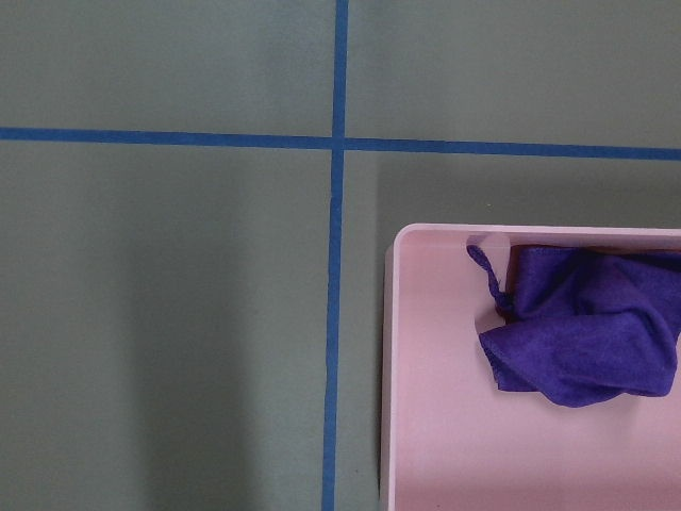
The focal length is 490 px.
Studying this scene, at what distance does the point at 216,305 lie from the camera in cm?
39.4

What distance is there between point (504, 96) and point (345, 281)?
201mm

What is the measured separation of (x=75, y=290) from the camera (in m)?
0.389

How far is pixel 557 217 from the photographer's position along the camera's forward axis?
1.341 ft

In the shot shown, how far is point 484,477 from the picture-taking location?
401 mm

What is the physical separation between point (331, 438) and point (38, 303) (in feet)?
0.839

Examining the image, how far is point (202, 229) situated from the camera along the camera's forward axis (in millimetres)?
394

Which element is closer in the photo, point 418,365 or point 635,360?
point 635,360

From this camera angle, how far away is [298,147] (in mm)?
398

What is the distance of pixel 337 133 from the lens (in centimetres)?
39.9

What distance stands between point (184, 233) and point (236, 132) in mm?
91

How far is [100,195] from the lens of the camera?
0.390 metres

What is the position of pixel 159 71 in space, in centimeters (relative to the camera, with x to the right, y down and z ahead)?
(-14.6, -14.5, 39.3)

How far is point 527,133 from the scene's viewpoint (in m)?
0.406

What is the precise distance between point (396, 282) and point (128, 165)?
239 millimetres

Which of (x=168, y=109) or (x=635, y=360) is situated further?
(x=168, y=109)

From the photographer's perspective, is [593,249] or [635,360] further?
[593,249]

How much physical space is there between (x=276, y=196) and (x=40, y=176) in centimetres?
18.6

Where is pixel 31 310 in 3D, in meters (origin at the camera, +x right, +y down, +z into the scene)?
(-0.245, 0.045, 0.388)

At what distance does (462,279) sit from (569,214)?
10.6cm

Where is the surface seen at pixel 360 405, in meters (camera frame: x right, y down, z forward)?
(0.015, 0.123, 0.399)
